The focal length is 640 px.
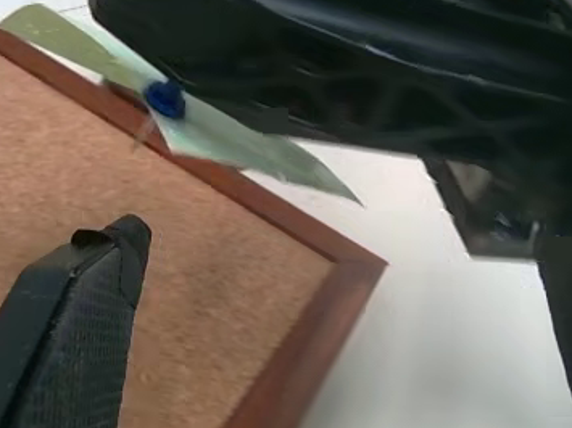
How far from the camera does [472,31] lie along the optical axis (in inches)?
3.57

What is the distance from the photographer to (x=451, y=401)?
0.24 m

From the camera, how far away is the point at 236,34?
83 mm

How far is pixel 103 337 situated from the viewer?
8.5cm

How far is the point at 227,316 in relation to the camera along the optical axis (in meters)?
0.21

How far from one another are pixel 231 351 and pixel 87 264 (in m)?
0.12

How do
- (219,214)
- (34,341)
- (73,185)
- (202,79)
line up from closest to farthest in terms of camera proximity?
(34,341)
(202,79)
(73,185)
(219,214)

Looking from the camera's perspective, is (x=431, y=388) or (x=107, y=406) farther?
(x=431, y=388)

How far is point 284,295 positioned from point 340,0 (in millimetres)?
152

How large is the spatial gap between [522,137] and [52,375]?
0.07 m

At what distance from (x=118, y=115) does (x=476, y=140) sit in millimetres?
206

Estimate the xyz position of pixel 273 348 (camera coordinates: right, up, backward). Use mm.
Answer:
(-4, -43, -204)

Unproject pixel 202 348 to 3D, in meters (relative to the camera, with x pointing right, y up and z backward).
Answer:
(-0.025, -0.040, -0.192)

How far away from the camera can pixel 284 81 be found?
0.09 m

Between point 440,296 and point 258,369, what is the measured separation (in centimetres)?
12.2

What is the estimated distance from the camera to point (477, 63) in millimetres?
90

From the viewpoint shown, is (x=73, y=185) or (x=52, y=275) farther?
(x=73, y=185)

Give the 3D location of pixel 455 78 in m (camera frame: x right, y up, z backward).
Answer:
(0.023, 0.019, -0.087)

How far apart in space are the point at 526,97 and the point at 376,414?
152 millimetres

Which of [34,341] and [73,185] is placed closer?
[34,341]

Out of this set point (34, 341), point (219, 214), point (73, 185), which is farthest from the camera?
point (219, 214)

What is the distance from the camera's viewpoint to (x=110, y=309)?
8.9 centimetres

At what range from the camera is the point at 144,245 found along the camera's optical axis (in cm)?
11.2
